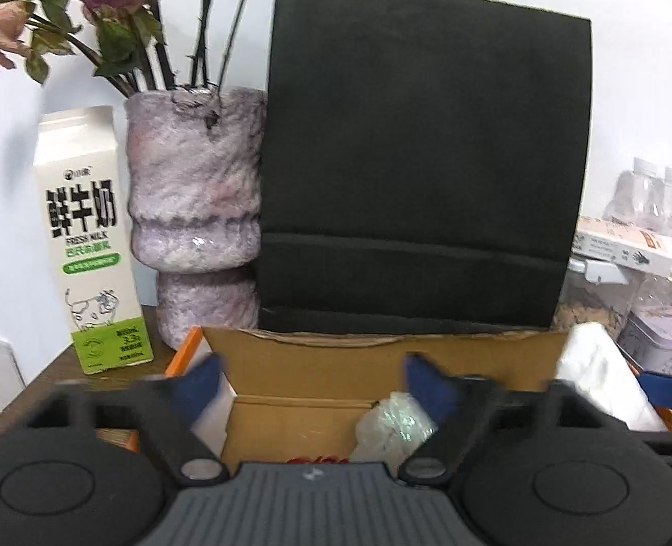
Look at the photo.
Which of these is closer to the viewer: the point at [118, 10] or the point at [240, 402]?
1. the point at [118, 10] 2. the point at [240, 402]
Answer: 1
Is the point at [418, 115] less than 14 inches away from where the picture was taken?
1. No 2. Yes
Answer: 2
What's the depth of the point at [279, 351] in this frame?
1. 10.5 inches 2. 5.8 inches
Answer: 1
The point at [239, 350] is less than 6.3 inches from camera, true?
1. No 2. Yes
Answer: 1
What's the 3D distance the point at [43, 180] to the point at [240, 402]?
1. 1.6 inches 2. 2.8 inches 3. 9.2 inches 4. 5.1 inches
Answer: 3
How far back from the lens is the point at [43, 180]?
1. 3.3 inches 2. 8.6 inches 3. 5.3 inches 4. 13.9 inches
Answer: 2
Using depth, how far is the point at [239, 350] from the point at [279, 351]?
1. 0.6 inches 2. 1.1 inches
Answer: 2
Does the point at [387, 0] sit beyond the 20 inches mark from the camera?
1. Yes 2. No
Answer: 2
